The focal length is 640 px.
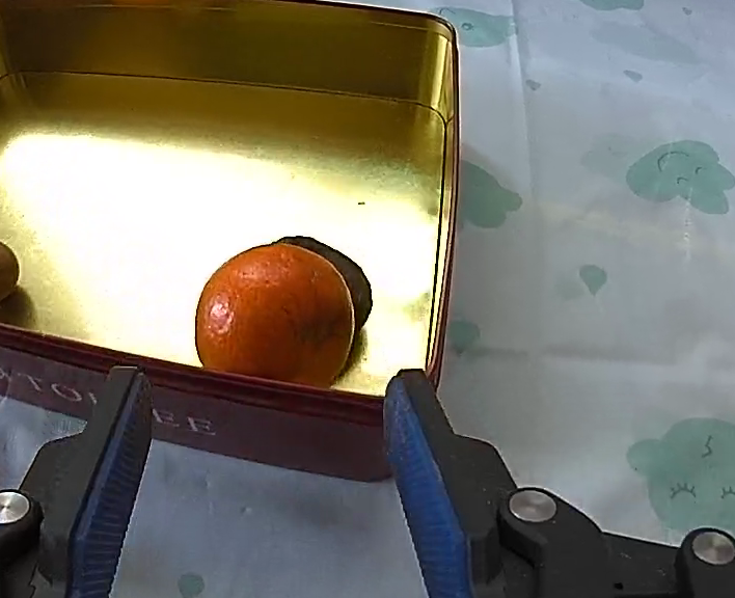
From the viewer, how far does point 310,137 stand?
0.881 ft

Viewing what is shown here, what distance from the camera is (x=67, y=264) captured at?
8.70 inches

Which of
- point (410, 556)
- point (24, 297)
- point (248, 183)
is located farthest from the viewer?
point (248, 183)

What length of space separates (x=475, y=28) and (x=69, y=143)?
225mm

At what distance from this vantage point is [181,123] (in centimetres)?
27.0

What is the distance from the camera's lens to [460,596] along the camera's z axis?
72 mm

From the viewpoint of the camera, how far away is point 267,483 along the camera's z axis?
0.593ft

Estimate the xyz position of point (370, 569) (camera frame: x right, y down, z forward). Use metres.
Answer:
(0.003, 0.076, 0.168)

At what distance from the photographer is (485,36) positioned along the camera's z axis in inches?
12.80

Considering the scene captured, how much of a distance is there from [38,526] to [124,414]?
0.093 feet

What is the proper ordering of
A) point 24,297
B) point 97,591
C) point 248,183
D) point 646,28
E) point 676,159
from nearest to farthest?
1. point 97,591
2. point 24,297
3. point 248,183
4. point 676,159
5. point 646,28

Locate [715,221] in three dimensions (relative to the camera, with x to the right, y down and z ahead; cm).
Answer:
(15.7, -2.9, 25.5)

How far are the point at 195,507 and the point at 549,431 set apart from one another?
110 mm

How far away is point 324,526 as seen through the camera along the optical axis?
0.175 meters

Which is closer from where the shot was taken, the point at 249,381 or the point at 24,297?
the point at 249,381

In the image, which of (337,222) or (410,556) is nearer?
(410,556)

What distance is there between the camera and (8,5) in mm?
254

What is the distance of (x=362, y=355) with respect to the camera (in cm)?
20.8

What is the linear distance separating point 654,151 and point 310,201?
167 mm

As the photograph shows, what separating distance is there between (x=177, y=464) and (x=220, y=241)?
0.088 m

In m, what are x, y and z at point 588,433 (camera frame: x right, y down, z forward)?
(0.072, 0.044, 0.195)

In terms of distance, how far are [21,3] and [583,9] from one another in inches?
12.73

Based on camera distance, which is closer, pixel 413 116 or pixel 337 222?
pixel 337 222
